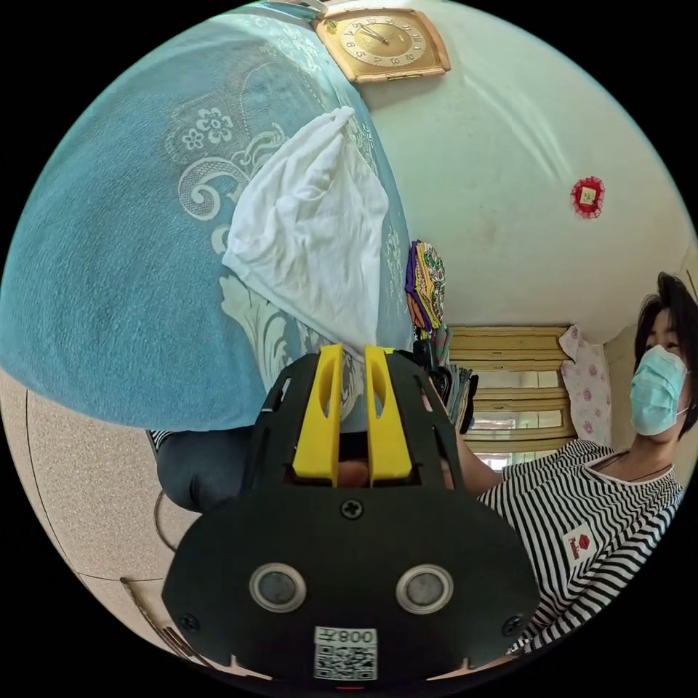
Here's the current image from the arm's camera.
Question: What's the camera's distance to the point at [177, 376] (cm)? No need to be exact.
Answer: 8

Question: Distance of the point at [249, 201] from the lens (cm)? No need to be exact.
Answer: 11

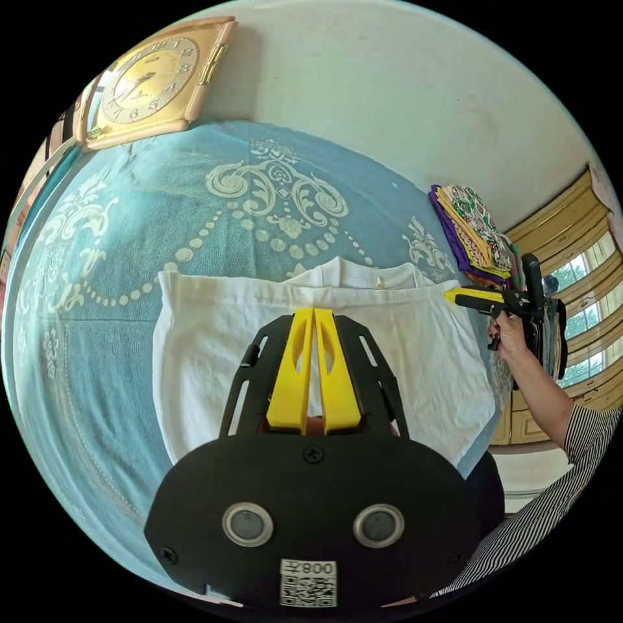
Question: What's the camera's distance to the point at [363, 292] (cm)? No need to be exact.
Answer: 22

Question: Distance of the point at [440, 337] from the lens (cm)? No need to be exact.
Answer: 27

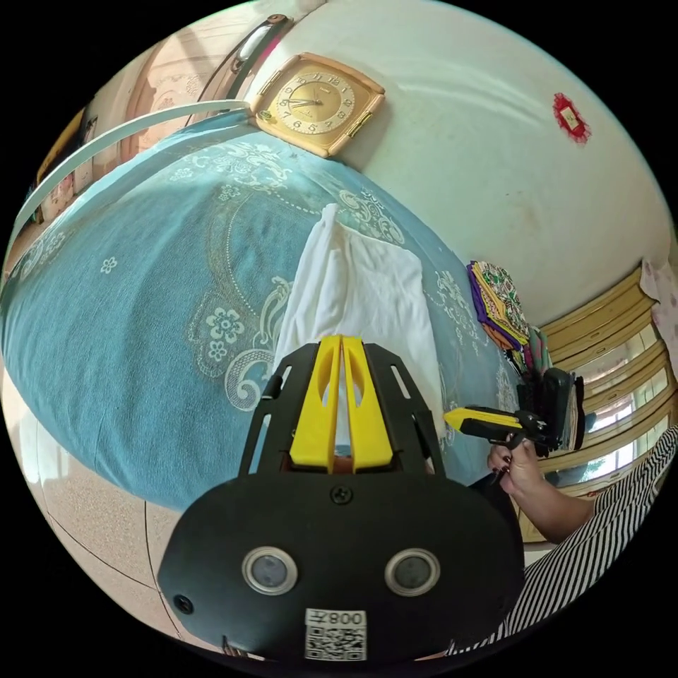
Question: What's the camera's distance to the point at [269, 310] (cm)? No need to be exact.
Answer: 21

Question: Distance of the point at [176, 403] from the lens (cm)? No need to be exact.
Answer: 12

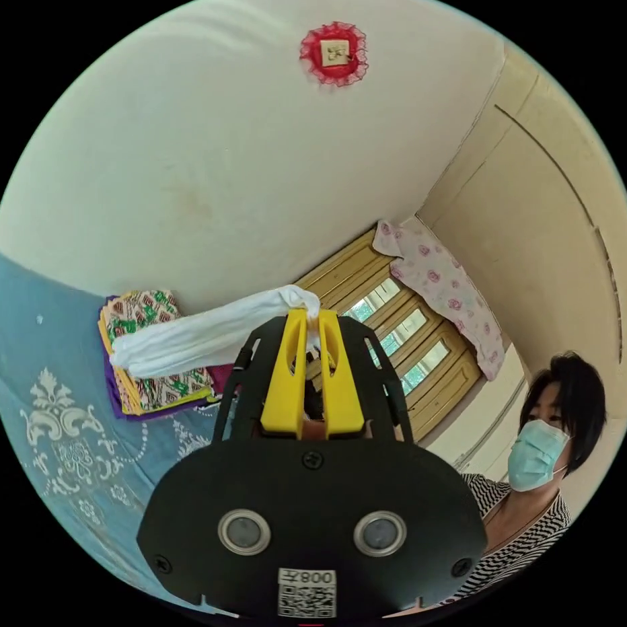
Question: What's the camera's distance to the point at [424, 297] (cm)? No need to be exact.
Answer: 136

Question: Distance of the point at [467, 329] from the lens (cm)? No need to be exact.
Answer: 122

